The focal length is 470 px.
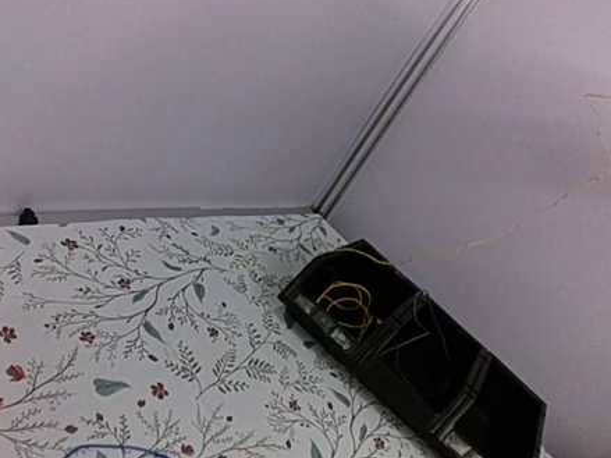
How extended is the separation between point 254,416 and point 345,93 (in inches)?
20.50

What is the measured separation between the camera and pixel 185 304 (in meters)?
0.495

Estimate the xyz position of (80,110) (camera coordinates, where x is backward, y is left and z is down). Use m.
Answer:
(-0.452, 0.237, -0.126)

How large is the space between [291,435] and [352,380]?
5.34 inches

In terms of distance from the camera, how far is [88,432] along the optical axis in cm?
31.6

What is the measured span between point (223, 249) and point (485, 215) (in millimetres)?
430

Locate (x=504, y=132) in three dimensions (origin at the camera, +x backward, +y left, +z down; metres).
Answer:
(-0.724, -0.325, -0.161)

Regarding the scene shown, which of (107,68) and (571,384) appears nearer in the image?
(107,68)

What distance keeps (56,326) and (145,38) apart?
295mm

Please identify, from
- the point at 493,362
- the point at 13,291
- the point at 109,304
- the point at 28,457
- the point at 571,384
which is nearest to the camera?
the point at 28,457

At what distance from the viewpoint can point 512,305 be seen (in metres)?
0.725

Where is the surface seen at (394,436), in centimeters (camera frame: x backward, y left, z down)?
(-49.4, -10.0, 23.3)

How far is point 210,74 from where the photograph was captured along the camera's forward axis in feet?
1.770

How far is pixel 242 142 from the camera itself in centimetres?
66.9

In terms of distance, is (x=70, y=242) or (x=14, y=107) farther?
(x=70, y=242)

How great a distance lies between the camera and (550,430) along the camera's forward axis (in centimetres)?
68.0

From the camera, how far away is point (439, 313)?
62.8 cm

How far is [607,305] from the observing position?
0.628m

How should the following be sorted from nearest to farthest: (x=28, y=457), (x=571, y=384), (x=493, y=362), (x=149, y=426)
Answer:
(x=28, y=457), (x=149, y=426), (x=493, y=362), (x=571, y=384)

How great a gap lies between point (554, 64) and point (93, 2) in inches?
26.06

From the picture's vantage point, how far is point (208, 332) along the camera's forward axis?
1.575ft

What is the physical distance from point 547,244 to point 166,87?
0.599m

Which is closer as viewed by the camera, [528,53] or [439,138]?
[528,53]
